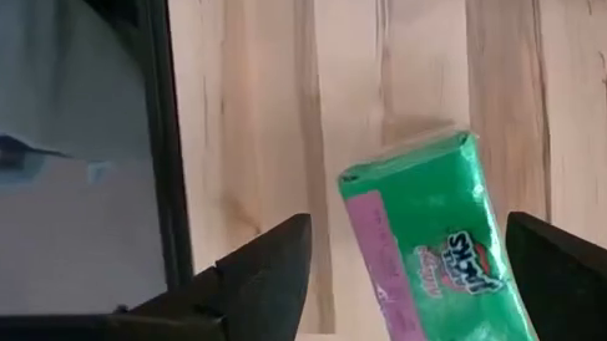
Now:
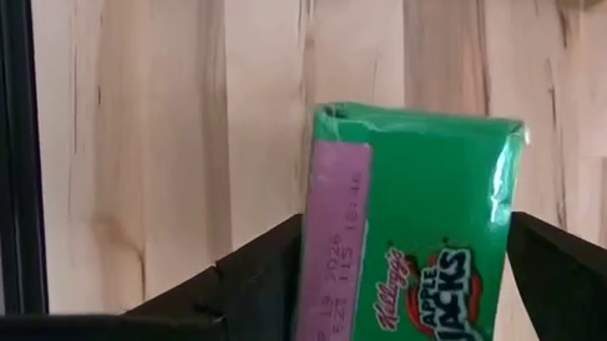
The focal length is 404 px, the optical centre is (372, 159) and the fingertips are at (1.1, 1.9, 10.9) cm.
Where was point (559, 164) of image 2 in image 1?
out of view
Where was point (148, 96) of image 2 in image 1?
[259, 103]
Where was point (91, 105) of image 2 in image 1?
[216, 113]
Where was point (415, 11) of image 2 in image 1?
[476, 18]
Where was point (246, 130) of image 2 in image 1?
[336, 128]
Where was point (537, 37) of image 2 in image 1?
[591, 33]
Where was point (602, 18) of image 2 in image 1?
out of view
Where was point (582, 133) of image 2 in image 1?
out of view
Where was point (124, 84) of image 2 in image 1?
[239, 94]
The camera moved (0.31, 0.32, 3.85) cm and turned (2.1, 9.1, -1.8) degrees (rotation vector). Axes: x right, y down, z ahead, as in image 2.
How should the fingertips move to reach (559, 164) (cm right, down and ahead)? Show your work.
In image 1: out of view, so can't triangulate
Depth by eye ≈ 20.2 cm
Right of the camera = (x − centre x) × depth / focal length = (559 − 372) × 20.2 / 404 = 9.3 cm
Down from the camera = (y − centre y) × depth / focal length = (164 − 159) × 20.2 / 404 = 0.2 cm
Offset = (right, down, depth) − fingertips = (9.3, 0.2, 20.2) − (1.1, 1.9, 10.9) = (8.2, -1.7, 9.3) cm
Between the fingers? no
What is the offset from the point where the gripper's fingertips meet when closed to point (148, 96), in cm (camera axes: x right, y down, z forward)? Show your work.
In image 1: (259, 103)
Lens distortion: small
Without the rotation = (259, 103) rotated by (-2.1, -9.1, 1.8) degrees = (188, 110)
Disparity in x = 188 − 148 = 40 px
Pixels from centre = 188 − 372 = -184 px
Depth = (focal length × move right − pixels from centre × move ahead) / disparity = (404 × 0.31 − (-184) × 3.85) / 40 = (125.24 − (-708.4)) / 40 = 833.64 / 40 = 20.8 cm
Right of the camera = (x − centre x) × depth / focal length = (148 − 372) × 20.8 / 404 = -11.5 cm
Down from the camera = (y − centre y) × depth / focal length = (96 − 159) × 20.8 / 404 = -3.2 cm
Offset = (right, down, depth) − fingertips = (-11.5, -3.2, 20.8) − (1.1, 1.9, 10.9) = (-12.6, -5.1, 9.9) cm
Between the fingers? no
